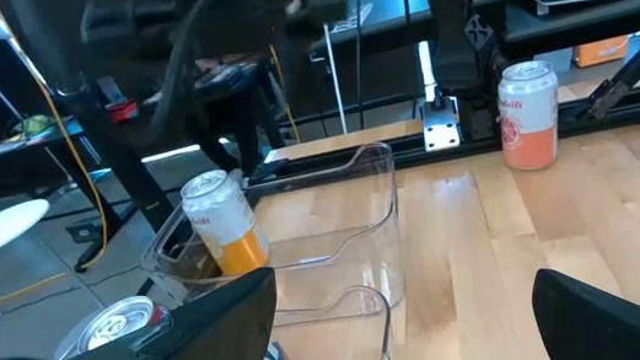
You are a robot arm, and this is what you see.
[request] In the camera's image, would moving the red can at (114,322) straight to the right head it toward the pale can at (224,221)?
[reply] yes
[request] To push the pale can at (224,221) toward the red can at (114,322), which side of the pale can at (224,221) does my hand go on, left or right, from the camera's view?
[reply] right
